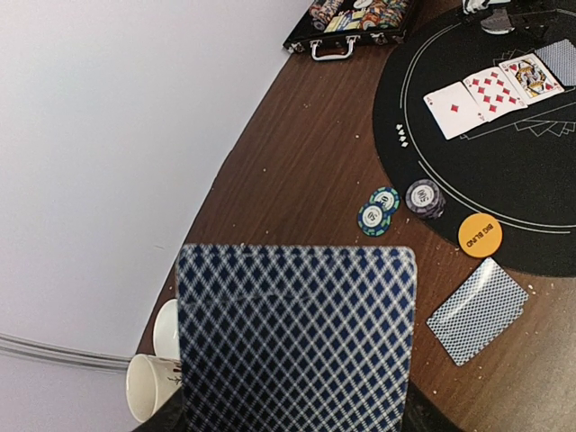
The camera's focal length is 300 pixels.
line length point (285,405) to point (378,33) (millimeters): 552
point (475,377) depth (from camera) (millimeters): 235
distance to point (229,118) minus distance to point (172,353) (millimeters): 155
